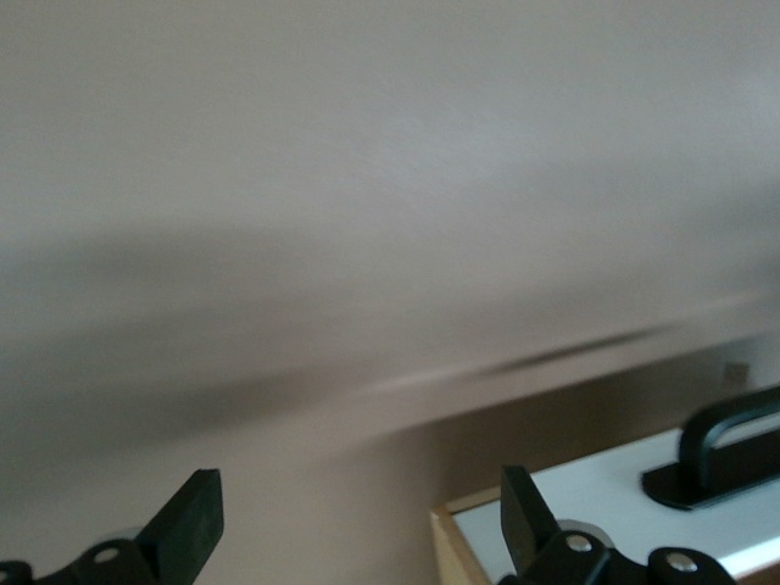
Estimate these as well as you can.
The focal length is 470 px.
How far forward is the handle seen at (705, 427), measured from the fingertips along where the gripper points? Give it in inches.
3.9 inches
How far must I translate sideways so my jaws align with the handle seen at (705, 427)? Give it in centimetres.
right 18.6 centimetres
